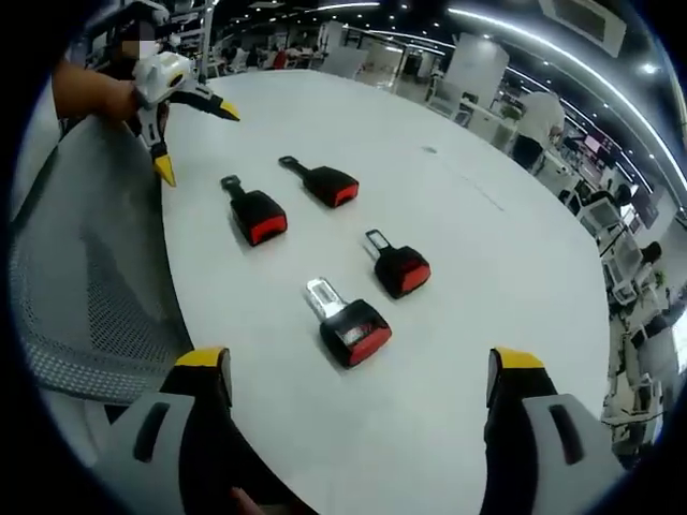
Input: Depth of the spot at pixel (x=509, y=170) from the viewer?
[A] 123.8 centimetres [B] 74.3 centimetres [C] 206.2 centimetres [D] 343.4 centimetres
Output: [B] 74.3 centimetres
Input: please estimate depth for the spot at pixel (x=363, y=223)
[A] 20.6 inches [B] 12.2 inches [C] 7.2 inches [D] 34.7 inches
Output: [B] 12.2 inches
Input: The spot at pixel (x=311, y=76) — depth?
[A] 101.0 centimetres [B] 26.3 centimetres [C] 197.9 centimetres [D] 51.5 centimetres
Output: [A] 101.0 centimetres
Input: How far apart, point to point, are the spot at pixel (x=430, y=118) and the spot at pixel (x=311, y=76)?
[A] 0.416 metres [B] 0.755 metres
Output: [B] 0.755 metres
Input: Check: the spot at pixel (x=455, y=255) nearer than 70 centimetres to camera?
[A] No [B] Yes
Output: [B] Yes
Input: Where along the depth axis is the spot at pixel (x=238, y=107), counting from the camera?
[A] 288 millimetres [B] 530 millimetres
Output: [B] 530 millimetres
